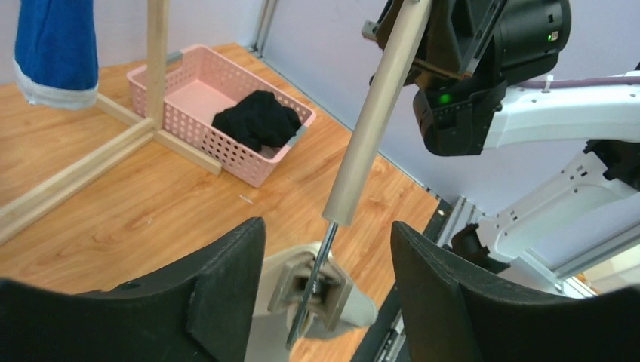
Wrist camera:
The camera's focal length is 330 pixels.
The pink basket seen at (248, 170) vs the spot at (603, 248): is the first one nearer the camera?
Yes.

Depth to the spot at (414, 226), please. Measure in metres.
Maybe 0.704m.

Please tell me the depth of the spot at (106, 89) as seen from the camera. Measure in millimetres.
The camera is 608mm from the spot at (106, 89).

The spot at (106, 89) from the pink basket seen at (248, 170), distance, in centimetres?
It's about 32.3cm.

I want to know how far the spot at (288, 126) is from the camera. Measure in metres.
It's roughly 0.610m from the lens.

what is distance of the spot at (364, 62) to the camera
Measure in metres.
Approximately 0.844m.

